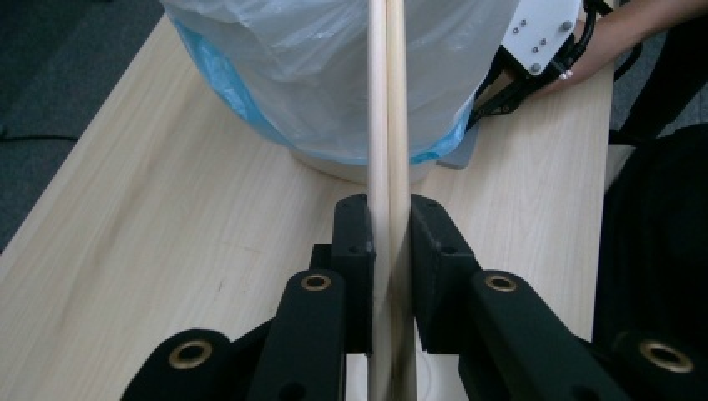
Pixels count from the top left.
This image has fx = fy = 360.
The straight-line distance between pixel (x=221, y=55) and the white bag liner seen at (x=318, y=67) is 9 cm.
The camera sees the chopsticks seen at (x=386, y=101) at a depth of 11 cm.
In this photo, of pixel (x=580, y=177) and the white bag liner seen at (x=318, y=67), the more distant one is pixel (x=580, y=177).
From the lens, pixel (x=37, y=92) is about 143 cm away.
